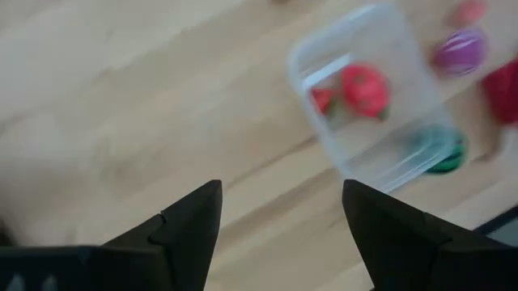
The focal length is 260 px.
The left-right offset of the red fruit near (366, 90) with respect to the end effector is 0.104 m to the right.
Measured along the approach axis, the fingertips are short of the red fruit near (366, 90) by 0.195 m.
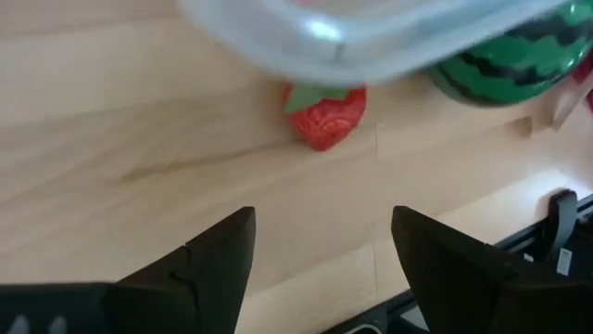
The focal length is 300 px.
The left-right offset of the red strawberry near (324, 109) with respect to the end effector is 0.001 m to the left.
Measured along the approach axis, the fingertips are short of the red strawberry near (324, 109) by 0.010 m.
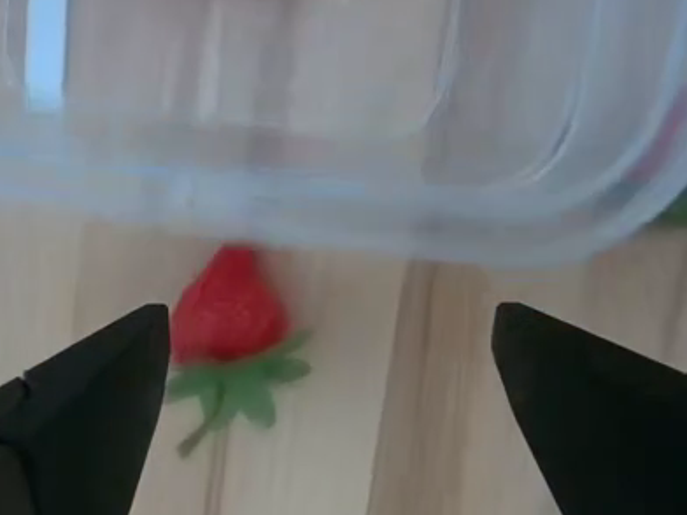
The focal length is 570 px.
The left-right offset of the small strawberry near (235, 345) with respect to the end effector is 0.024 m to the left.
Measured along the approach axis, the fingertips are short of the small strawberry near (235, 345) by 0.042 m.
